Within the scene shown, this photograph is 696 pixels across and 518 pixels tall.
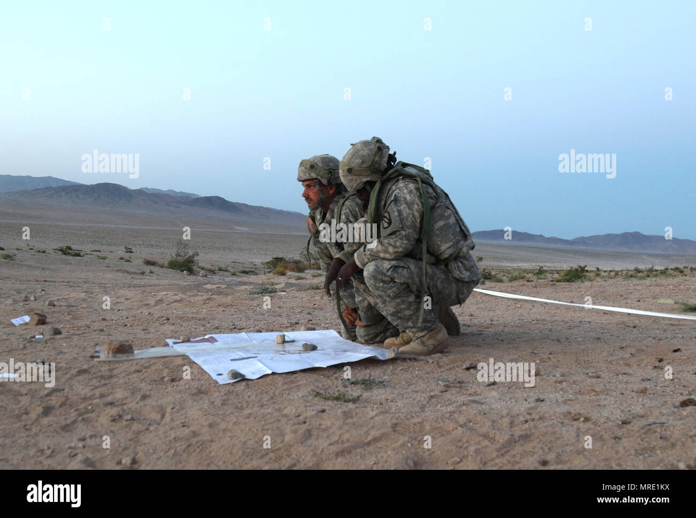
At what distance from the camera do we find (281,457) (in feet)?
7.80

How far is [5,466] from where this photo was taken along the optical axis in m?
2.32

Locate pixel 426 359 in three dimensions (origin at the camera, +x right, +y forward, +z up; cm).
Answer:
(58, 412, -74)

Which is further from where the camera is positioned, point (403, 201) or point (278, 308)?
point (278, 308)

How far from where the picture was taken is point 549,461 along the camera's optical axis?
7.66 ft

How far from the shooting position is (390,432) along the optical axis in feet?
8.59

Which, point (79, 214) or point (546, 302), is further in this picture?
point (79, 214)

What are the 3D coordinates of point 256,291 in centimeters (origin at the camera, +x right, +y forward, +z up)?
(-156, 947, -55)

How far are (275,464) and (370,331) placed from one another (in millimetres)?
2553

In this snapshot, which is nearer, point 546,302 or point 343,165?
point 343,165

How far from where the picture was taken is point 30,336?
462cm

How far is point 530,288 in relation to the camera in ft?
32.1

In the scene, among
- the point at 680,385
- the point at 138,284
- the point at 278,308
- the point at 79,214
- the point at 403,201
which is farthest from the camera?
the point at 79,214

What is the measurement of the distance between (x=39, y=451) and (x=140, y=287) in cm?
764

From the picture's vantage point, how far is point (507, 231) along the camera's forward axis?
1309cm

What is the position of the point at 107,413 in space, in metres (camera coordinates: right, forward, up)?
(-1.26, 2.90, -0.81)

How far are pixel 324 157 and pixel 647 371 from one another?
2922 mm

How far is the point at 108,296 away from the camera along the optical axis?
7891mm

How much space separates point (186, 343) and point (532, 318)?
391 cm

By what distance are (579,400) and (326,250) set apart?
2541 mm

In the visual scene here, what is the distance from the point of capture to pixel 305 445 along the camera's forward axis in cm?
250

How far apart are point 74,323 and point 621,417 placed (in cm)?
488

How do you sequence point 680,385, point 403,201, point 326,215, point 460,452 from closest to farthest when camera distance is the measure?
point 460,452
point 680,385
point 403,201
point 326,215
